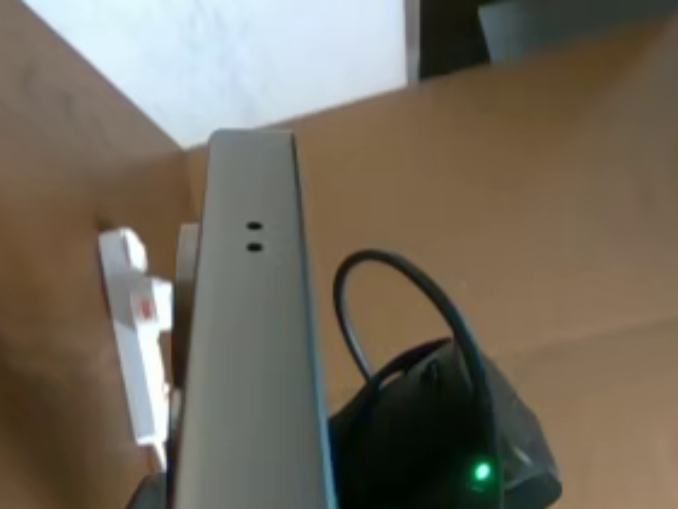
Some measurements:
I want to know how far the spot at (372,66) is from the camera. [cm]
Looks like 104.3 cm.
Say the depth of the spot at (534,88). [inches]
43.9 in, roughly.
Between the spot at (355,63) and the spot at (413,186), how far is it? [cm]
19.5 cm or so.
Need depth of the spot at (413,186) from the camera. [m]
The camera is 1.111 m from the spot at (413,186).
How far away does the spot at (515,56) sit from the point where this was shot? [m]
I'd estimate 1.124 m.
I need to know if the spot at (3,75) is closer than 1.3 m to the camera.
yes
